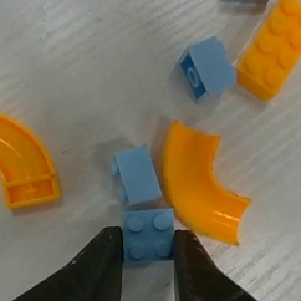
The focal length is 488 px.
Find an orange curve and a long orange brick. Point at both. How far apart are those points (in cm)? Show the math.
Orange curve: pixel (203, 184), depth ~ 15.3 cm
Long orange brick: pixel (278, 45), depth ~ 15.9 cm
Difference across the image ~ 5.2 cm
Depth difference = 15.9 - 15.3 = 0.6 cm
Straight-line distance = sqrt(difference across the image**2 + depth difference**2) = sqrt(5.2**2 + 0.6**2) = 5.2 cm
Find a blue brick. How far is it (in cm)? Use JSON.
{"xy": [148, 234], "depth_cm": 14.8}
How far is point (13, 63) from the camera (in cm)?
15.1
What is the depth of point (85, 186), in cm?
15.4
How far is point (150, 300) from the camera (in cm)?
15.6
